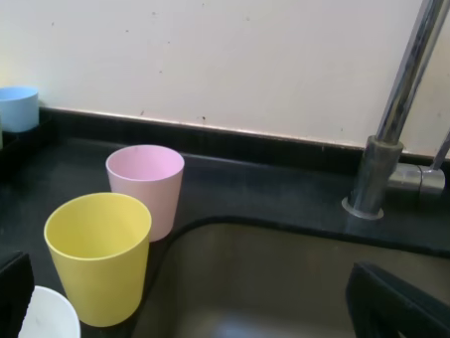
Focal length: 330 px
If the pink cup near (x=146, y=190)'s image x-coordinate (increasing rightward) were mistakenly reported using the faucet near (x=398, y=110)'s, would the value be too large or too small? too large
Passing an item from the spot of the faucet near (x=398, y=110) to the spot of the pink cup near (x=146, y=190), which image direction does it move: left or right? left
